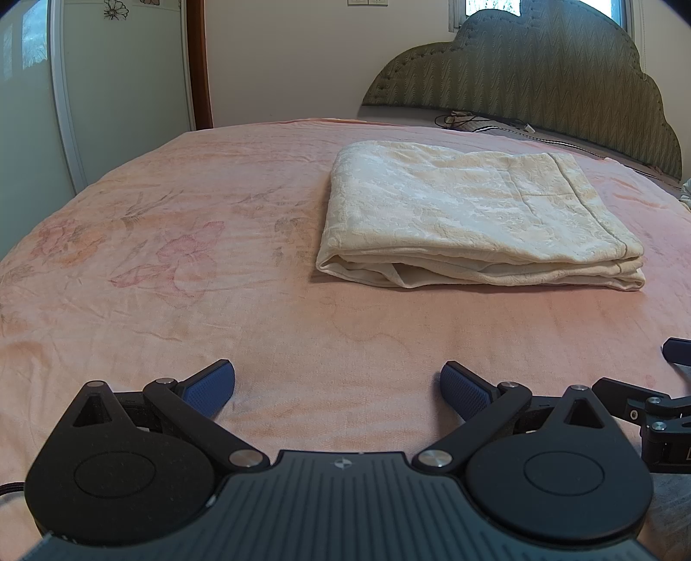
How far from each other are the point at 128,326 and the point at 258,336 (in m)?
0.080

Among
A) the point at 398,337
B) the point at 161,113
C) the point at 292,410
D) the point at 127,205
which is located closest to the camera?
the point at 292,410

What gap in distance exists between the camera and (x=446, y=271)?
176mm

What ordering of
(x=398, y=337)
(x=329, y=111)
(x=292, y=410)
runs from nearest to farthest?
(x=292, y=410)
(x=398, y=337)
(x=329, y=111)

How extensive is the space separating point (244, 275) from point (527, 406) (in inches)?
6.59

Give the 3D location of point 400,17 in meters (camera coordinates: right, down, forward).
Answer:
(0.270, -1.285, 1.085)

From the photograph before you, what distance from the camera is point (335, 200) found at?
20.4 cm

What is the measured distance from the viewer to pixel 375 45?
117.6 cm

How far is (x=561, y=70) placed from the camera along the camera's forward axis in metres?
1.122

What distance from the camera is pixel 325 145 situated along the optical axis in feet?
1.431

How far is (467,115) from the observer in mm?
1276

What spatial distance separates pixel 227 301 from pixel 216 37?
5.266ft

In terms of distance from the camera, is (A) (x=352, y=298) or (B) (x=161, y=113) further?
(B) (x=161, y=113)

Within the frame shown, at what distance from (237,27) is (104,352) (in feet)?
5.296

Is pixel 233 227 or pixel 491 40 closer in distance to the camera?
pixel 233 227

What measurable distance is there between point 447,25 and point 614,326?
5.353ft

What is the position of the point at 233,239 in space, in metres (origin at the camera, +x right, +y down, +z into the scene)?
(-0.080, -0.037, 0.226)

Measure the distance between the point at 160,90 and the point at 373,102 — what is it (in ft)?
3.224

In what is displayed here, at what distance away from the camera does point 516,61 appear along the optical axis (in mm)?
1144

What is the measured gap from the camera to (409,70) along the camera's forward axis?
48.84 inches

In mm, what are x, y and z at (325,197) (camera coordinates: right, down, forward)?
(-16, -84, 284)

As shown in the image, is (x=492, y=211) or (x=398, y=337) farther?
(x=492, y=211)

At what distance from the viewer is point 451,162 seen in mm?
290
